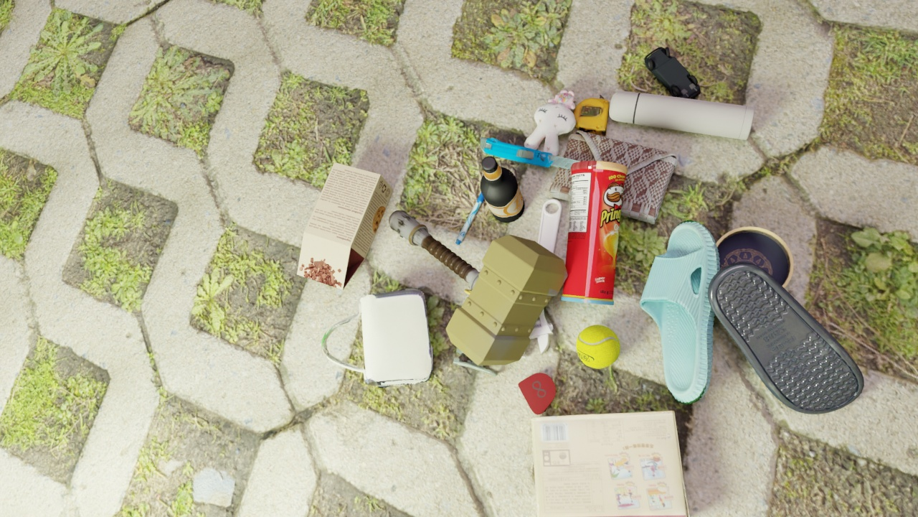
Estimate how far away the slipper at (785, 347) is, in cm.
92.7
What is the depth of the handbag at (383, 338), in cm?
107.3
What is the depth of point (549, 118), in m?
1.113
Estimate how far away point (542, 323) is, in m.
1.070
